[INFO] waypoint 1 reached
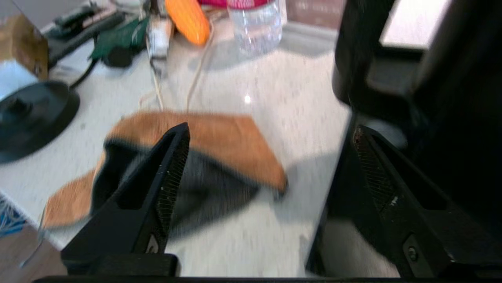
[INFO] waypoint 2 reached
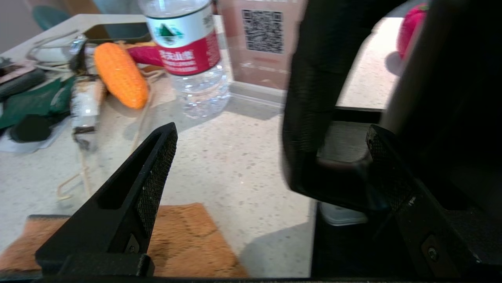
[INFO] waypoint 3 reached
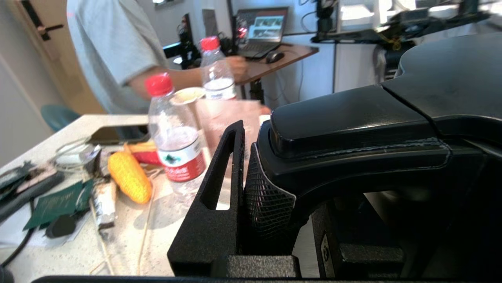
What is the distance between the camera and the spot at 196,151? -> 36.8 centimeters
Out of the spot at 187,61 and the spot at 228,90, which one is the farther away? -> the spot at 187,61
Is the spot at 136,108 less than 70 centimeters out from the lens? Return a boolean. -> false
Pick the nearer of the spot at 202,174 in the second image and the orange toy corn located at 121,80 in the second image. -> the spot at 202,174 in the second image
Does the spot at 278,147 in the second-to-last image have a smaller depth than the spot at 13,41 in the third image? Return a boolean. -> true
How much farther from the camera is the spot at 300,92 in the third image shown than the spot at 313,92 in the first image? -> 169.7 centimeters
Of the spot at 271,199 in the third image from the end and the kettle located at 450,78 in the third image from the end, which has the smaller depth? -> the kettle located at 450,78 in the third image from the end
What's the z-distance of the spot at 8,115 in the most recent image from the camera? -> 152.8 centimeters
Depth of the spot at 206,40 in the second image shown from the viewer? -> 24.3 centimeters
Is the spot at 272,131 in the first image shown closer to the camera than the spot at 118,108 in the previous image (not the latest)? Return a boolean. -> true
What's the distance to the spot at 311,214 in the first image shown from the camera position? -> 19.3 centimeters
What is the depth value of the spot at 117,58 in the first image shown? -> 35.9 centimeters
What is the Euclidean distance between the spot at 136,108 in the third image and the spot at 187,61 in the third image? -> 50.6 centimeters
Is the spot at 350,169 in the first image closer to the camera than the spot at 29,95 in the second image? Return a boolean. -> true
